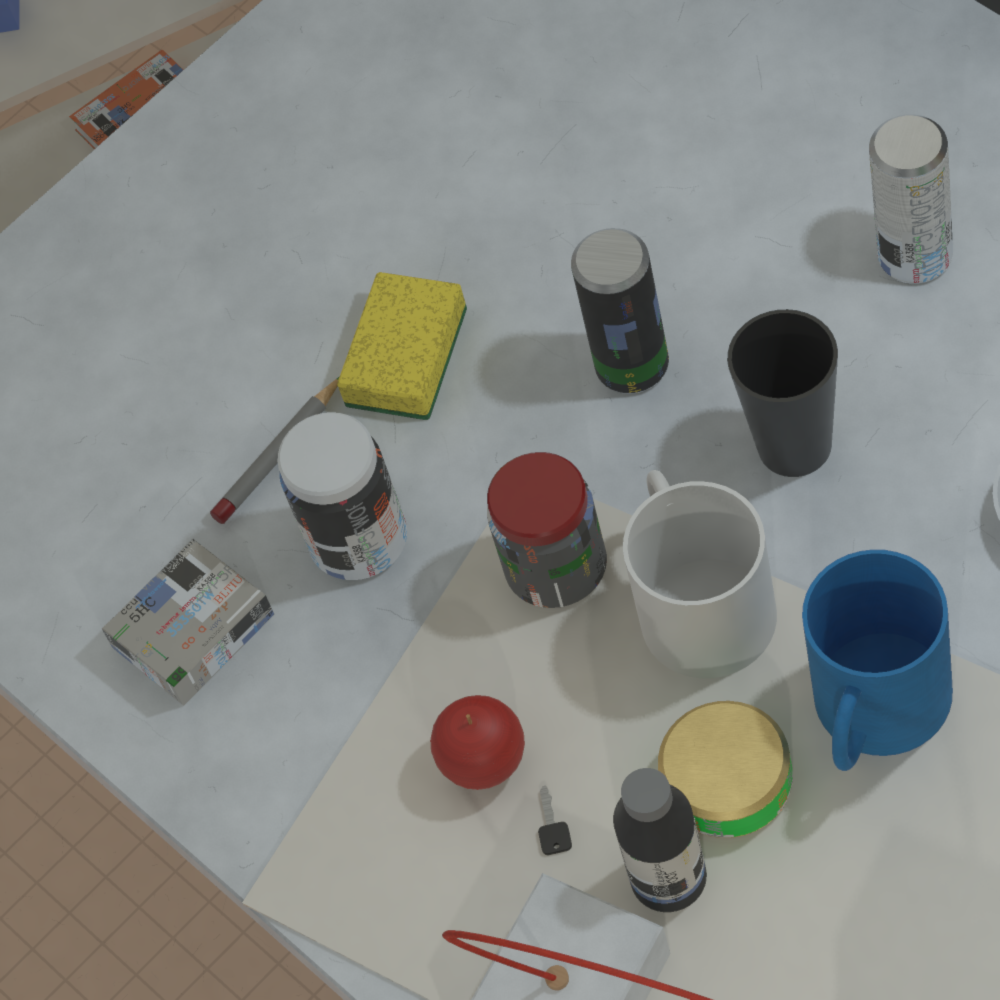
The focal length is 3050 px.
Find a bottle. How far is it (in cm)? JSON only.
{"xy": [659, 842], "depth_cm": 185.8}
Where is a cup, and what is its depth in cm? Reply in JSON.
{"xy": [787, 370], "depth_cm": 207.4}
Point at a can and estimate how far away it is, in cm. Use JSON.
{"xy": [728, 767], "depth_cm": 194.7}
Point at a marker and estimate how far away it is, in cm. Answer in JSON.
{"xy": [267, 458], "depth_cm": 215.1}
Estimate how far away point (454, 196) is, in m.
2.26
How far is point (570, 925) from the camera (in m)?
1.90
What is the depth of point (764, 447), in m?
2.07
